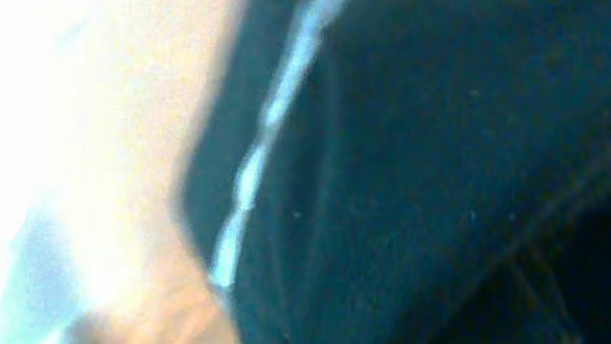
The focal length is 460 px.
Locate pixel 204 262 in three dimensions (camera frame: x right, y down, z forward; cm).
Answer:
(-5.9, 5.4, 27.4)

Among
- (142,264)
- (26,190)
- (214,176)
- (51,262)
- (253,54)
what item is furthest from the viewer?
(26,190)

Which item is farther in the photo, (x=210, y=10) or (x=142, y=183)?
(x=142, y=183)

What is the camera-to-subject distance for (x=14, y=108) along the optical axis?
1.498 feet

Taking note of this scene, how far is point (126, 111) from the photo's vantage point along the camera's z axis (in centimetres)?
33.3

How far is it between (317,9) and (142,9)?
16.3cm

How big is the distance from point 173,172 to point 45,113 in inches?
7.46

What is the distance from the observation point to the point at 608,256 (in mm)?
139

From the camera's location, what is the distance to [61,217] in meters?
0.40

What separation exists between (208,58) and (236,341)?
0.16 meters

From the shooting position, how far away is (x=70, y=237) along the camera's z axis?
15.27 inches

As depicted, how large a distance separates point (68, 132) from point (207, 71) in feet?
0.58

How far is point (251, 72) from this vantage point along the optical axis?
24.3cm

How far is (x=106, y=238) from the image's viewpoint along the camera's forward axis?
1.148 ft

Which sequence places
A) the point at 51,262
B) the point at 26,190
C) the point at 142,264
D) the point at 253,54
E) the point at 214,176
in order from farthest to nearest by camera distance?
the point at 26,190 → the point at 51,262 → the point at 142,264 → the point at 214,176 → the point at 253,54

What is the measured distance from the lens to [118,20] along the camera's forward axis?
340 mm

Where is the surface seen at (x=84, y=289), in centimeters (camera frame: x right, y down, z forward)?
(-17.6, 9.4, 37.2)

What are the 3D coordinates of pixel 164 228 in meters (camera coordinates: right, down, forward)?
(-0.090, 0.037, 0.303)

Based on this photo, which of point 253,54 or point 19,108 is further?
point 19,108

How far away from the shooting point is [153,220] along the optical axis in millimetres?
311

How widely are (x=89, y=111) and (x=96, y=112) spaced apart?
0.039 feet

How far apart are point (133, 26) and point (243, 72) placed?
0.412 ft
